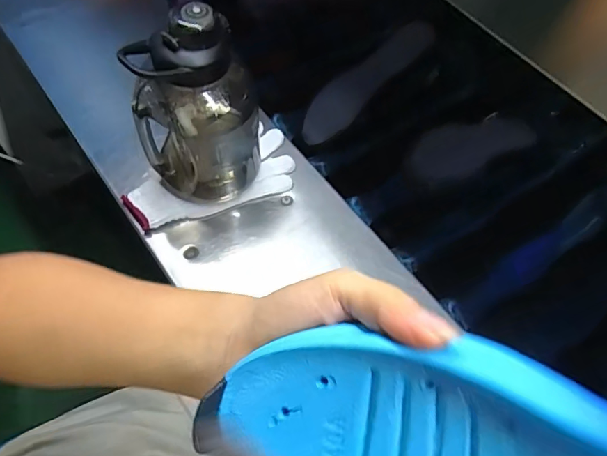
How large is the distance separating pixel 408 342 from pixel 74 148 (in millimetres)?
1243

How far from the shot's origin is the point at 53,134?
46.68 inches

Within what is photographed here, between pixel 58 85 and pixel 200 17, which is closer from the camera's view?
pixel 200 17

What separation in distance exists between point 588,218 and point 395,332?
61.8cm

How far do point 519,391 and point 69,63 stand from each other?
2.639 ft

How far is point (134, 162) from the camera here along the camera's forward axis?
649 millimetres

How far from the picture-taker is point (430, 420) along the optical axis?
184 mm

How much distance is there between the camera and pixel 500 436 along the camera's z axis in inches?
6.77

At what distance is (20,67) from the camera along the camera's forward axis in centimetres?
101.5

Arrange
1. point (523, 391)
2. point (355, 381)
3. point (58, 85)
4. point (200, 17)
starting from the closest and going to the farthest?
point (523, 391)
point (355, 381)
point (200, 17)
point (58, 85)

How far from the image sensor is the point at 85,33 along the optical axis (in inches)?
31.65

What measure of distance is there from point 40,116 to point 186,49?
0.843 metres

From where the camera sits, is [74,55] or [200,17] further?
[74,55]

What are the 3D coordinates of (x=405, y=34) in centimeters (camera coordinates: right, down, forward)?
(16.4, -30.9, 77.0)

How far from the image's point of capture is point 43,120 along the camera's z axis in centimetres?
114.8

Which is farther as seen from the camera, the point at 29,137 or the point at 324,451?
the point at 29,137

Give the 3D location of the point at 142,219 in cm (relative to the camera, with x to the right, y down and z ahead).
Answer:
(-19.6, -1.0, 59.2)

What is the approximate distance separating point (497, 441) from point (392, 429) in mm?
40

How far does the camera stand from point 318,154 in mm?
728

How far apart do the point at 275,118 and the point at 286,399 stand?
0.606m

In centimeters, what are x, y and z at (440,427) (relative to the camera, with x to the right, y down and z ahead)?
(5.3, 7.8, 18.2)

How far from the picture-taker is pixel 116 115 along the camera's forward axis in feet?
2.320

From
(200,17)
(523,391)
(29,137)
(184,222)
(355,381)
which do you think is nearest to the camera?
(523,391)
